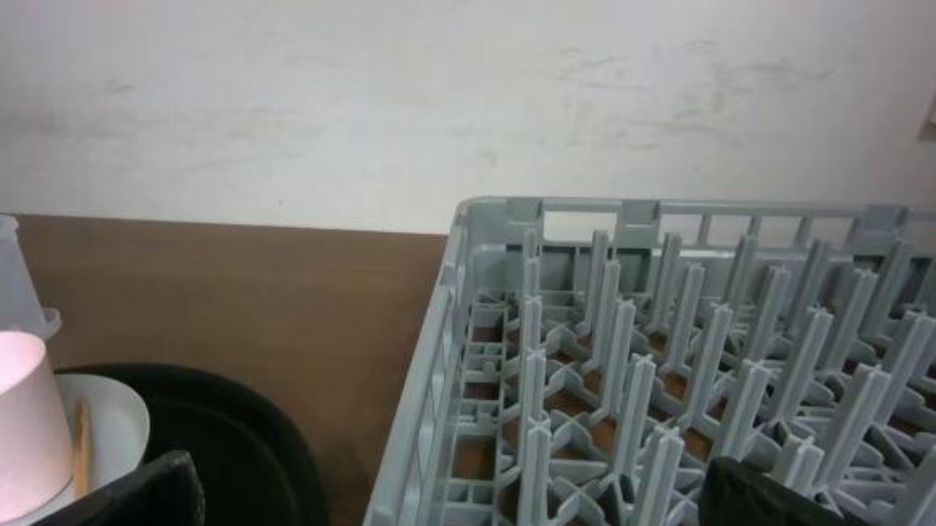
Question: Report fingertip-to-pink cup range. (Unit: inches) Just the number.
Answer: 10.6

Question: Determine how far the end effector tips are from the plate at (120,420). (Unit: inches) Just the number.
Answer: 13.2

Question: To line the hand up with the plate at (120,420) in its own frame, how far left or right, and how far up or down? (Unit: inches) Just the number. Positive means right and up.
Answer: [-8.6, -6.0]

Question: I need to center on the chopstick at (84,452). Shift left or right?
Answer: left

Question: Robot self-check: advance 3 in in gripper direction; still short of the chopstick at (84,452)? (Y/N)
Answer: Y.

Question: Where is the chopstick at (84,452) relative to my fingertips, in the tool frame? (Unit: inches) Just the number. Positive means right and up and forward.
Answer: [-8.6, -5.8, 6.7]

